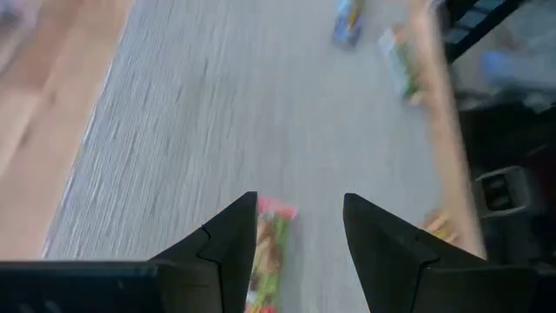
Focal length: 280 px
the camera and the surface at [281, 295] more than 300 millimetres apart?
no
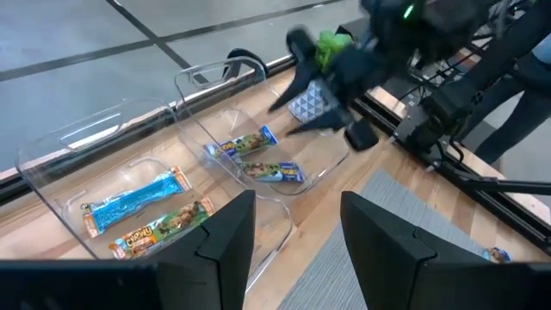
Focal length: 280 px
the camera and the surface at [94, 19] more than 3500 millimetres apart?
no
